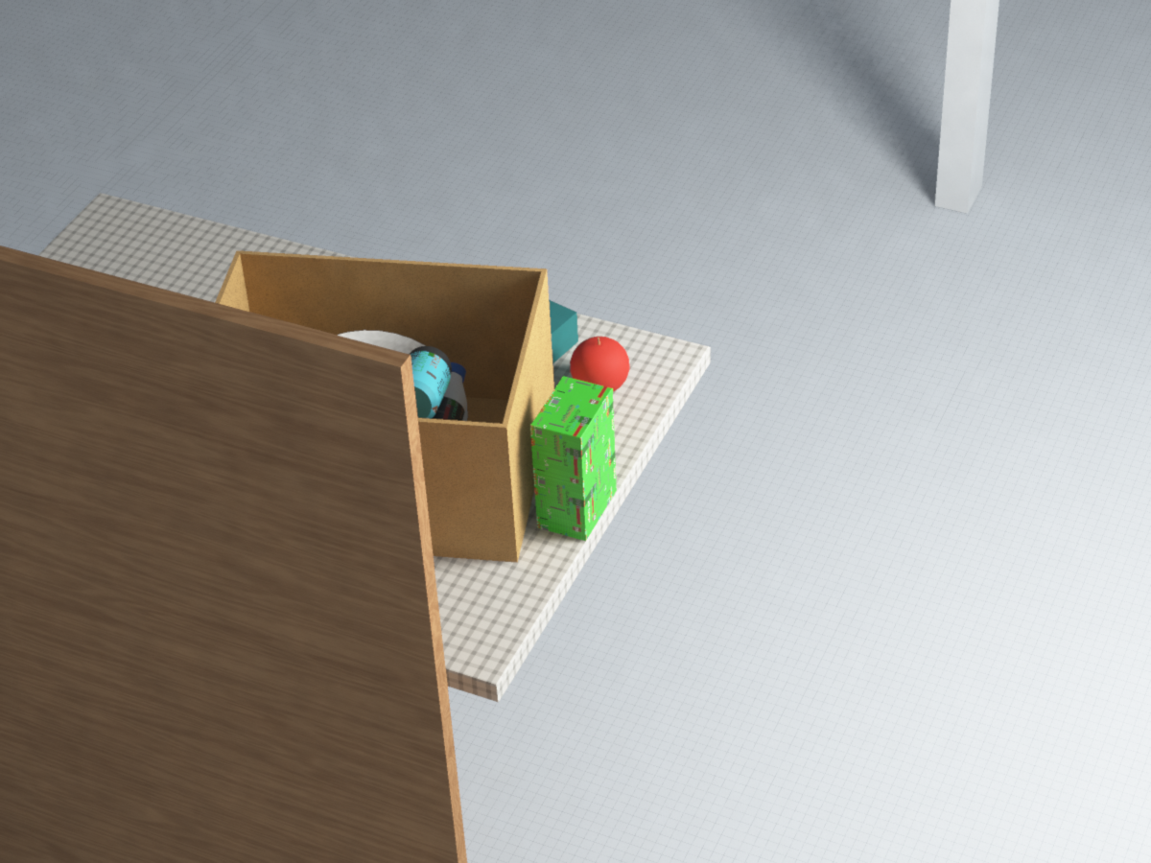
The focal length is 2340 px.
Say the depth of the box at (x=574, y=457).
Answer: Its depth is about 9.1 ft.
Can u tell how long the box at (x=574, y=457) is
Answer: I make the box at (x=574, y=457) about 0.7 ft.
